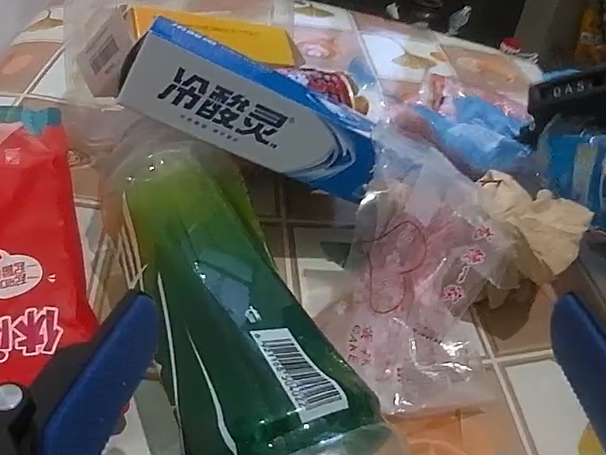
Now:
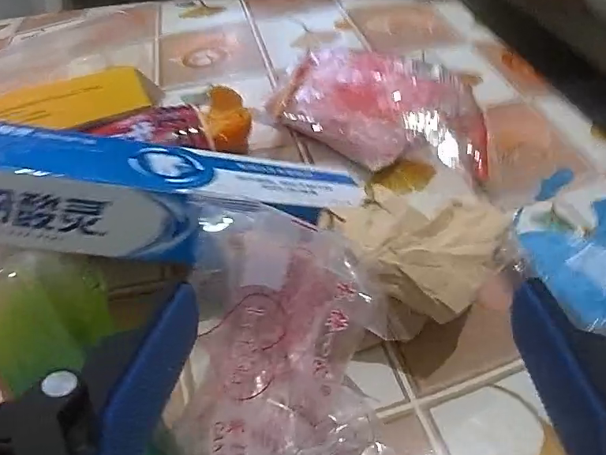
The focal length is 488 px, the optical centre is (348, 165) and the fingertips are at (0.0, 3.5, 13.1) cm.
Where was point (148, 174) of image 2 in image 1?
[323, 107]
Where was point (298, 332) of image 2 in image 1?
[426, 268]
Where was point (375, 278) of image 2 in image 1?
[503, 232]
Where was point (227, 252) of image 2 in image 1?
[388, 185]
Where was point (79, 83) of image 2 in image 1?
[237, 25]
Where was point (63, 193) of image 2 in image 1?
[254, 98]
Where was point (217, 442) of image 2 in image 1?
[352, 343]
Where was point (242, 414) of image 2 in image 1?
[373, 325]
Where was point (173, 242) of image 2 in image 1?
[331, 171]
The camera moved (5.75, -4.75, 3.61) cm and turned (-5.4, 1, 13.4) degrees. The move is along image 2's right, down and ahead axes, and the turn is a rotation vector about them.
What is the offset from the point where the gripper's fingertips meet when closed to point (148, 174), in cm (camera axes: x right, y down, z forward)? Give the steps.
Same point in image 1: (323, 107)
Lens distortion: too large to triangulate
Depth by eye ≈ 18.8 cm
Right of the camera ≈ -8.2 cm
Down from the camera ≈ 0.4 cm
Offset = (right, down, depth) - fingertips = (-8.2, 0.4, 18.8) - (0.0, 3.5, 13.1) = (-8.2, -3.1, 5.7) cm
Is that point where the fingertips would close? no
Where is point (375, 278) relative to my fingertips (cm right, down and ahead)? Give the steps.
Same point in image 1: (503, 232)
Lens distortion: small
Corrected for the turn = (503, 232) rotated by (5.4, -1, -13.4) degrees = (499, 150)
Disparity in y = 150 - 278 = -128 px
Pixels from centre = 150 - 165 = -15 px
Depth = (focal length × move down - pixels from centre × move ahead) / disparity = (488 × (-4.75) - (-15) × 3.61) / (-128) = (-2318 - (-54.15)) / (-128) = -2263.85 / (-128) = 17.7 cm
Right of the camera = (x - centre x) × depth / focal length = (375 - 348) × 17.7 / 488 = 1.0 cm
Down from the camera = (y - centre y) × depth / focal length = (278 - 165) × 17.7 / 488 = 4.1 cm
Offset = (right, down, depth) - fingertips = (1.0, 4.1, 17.7) - (0.0, 3.5, 13.1) = (1.0, 0.6, 4.6) cm
Is that point where the fingertips would close? no
